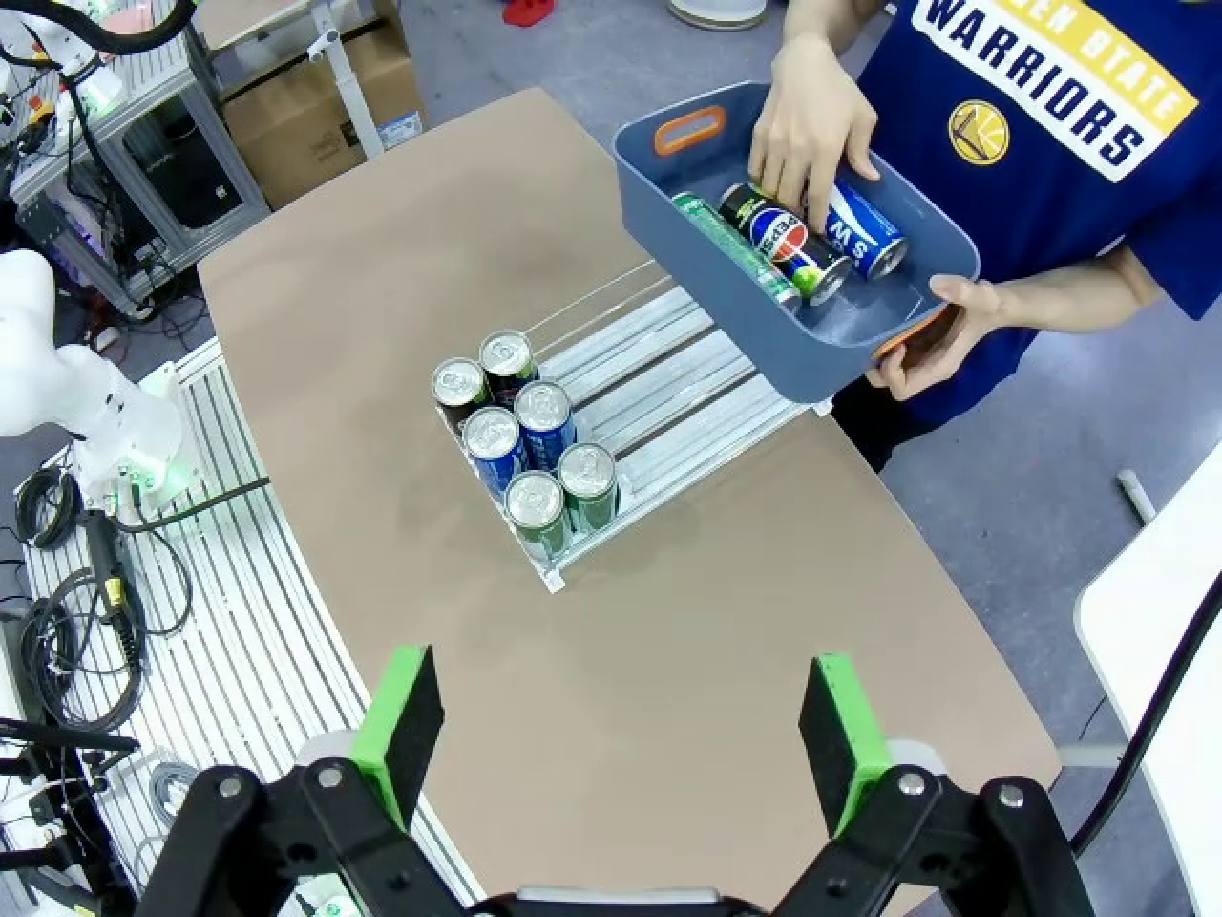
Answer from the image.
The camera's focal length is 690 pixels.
> Quick check: width of the green can seen at (587, 467)?
1.8 inches
